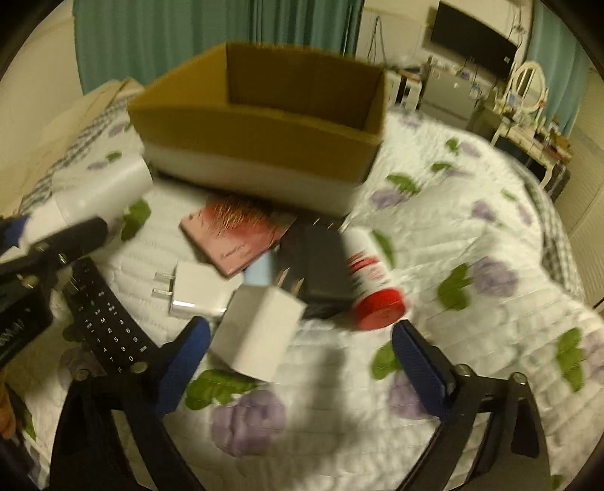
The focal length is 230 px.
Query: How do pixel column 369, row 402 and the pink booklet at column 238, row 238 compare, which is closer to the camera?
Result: pixel column 369, row 402
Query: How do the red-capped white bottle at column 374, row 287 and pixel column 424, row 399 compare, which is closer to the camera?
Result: pixel column 424, row 399
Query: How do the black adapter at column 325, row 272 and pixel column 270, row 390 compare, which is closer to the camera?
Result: pixel column 270, row 390
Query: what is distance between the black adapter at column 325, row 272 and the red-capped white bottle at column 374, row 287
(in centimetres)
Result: 3.3 cm
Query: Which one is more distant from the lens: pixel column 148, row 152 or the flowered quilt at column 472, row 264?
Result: pixel column 148, row 152
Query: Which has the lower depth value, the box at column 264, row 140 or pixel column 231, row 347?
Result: pixel column 231, row 347
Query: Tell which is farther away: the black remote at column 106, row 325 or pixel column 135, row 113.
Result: pixel column 135, row 113
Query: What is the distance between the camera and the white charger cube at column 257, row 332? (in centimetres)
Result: 11.4 cm
